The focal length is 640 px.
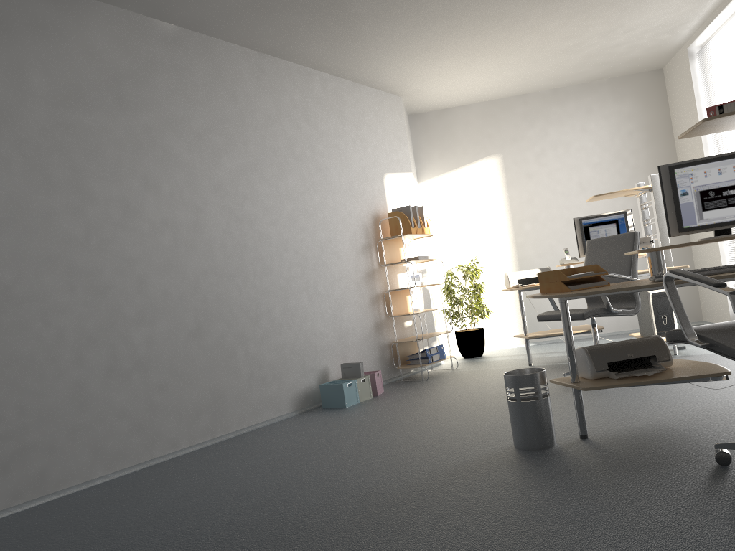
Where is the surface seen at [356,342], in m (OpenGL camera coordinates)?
(-0.10, -0.61, -5.82)

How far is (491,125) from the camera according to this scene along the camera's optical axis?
769 centimetres

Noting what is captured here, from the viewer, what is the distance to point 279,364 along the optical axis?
16.4 ft

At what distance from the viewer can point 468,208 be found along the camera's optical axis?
773 centimetres

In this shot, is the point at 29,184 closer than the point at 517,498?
No

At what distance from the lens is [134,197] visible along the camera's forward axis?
13.6ft

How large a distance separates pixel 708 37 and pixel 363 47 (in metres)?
3.56

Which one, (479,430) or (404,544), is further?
(479,430)

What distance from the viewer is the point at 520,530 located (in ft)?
7.01

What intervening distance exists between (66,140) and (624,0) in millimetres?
4465

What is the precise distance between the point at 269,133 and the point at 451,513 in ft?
12.2

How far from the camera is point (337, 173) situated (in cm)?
594

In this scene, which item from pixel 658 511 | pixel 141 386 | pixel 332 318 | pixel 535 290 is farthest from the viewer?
pixel 535 290

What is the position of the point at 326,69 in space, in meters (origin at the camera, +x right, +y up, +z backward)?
(-0.38, 1.91, -5.92)

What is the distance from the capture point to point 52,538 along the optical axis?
277 cm

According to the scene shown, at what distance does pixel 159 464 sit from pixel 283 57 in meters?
3.46

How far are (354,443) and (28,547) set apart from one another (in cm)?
173

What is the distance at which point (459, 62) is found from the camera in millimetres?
6212

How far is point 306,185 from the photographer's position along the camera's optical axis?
218 inches

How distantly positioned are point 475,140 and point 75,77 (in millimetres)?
4930

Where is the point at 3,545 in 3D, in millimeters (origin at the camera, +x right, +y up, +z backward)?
(-1581, -1175, -2769)

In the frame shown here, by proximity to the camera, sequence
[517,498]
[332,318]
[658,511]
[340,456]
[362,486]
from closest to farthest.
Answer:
[658,511] → [517,498] → [362,486] → [340,456] → [332,318]

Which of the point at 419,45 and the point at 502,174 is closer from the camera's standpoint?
the point at 419,45
